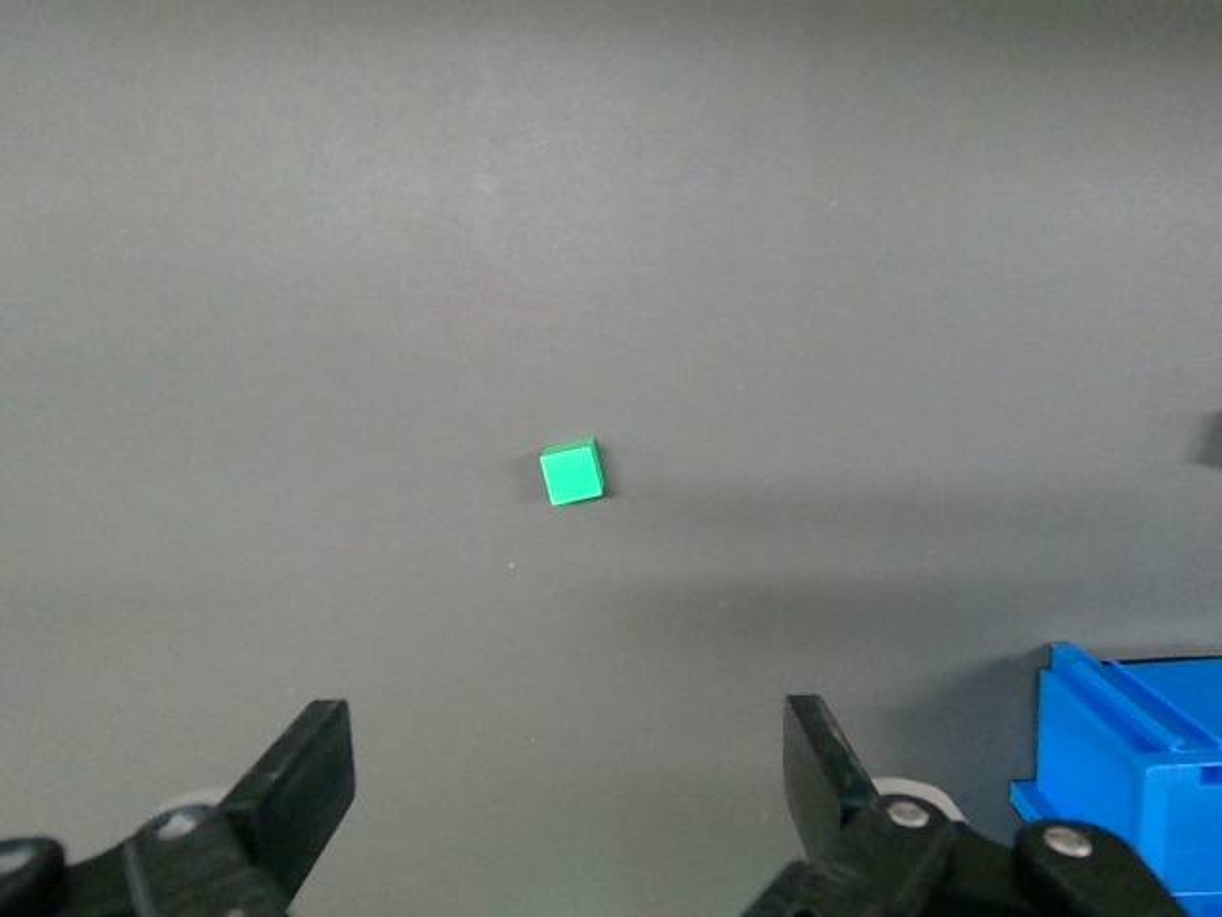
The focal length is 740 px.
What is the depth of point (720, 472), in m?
0.534
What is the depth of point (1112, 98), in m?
0.473
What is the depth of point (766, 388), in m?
0.520
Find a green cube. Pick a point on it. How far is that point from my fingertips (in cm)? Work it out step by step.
Where the fingertips would meet: pixel (570, 746), depth ~ 16.4 cm
Green cube: pixel (569, 463), depth ~ 50.5 cm
Forward = object depth - fingertip depth = 50.5 - 16.4 = 34.1 cm
Right of the fingertips ~ -2.2 cm
Down from the fingertips ~ -6.5 cm
Total distance = sqrt(forward**2 + right**2 + down**2) = sqrt(34.1**2 + (-2.2)**2 + (-6.5)**2) = 34.8 cm
